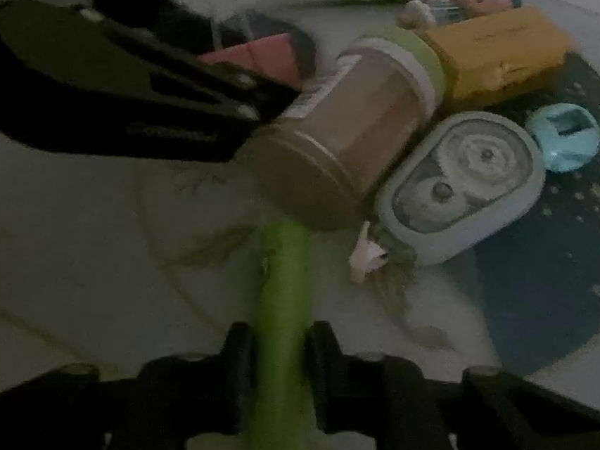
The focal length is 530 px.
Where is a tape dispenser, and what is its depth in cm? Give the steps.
Pixel: (463, 183)
Opposite edges: (418, 144), (502, 228)
Span in pixels = √((502 - 418)² + (228 - 144)²) = 119 px
Actual span ≈ 4.6 cm
Distance from the camera = focal length · actual span / span in pixels = 530 · 4.6 / 119 = 20.5 cm
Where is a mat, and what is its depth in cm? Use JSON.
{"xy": [575, 267], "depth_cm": 18.2}
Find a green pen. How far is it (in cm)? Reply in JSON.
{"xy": [283, 316], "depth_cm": 13.7}
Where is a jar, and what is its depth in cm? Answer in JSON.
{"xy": [350, 133], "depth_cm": 17.5}
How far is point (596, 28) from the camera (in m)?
0.267
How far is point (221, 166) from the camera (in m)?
0.217
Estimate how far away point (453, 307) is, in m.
0.178
